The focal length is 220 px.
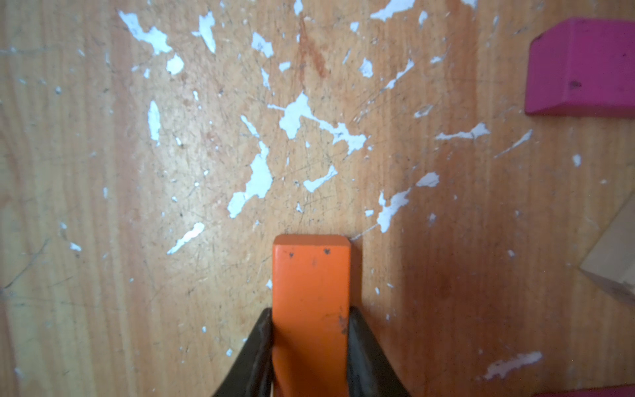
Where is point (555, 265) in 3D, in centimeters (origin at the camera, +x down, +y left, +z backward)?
(3.1, -11.3, -10.2)

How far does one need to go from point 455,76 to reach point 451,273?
8.1cm

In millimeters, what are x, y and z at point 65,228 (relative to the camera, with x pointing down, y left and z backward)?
(14, 105, -95)

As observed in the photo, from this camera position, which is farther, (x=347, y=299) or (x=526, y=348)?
(x=526, y=348)

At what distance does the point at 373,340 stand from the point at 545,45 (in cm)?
12.4

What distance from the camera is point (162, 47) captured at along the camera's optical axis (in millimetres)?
91

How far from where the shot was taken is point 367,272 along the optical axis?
100mm

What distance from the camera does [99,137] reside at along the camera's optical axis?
0.305 feet

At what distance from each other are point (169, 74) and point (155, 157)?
0.03 meters

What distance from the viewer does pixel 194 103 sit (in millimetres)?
93

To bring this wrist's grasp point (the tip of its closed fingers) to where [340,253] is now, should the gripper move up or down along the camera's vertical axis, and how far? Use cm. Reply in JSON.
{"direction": "up", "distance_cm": 3.0}

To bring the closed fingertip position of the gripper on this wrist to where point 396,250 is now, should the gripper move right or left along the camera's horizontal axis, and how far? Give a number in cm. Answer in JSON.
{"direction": "right", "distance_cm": 3.8}

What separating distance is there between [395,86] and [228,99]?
0.07 meters

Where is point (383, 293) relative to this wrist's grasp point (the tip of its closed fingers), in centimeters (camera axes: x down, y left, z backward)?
(-0.8, -3.3, -0.6)

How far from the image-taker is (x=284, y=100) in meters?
0.09

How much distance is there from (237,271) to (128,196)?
0.06 metres

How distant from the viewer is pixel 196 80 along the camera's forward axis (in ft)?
0.30

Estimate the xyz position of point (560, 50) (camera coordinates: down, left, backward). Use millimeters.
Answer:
(-50, -94, -83)

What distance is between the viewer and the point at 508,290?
10.3 cm

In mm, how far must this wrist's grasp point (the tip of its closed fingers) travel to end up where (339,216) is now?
43

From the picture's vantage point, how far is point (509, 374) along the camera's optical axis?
0.11m

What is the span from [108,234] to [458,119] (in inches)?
6.25

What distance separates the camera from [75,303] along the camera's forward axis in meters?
0.10
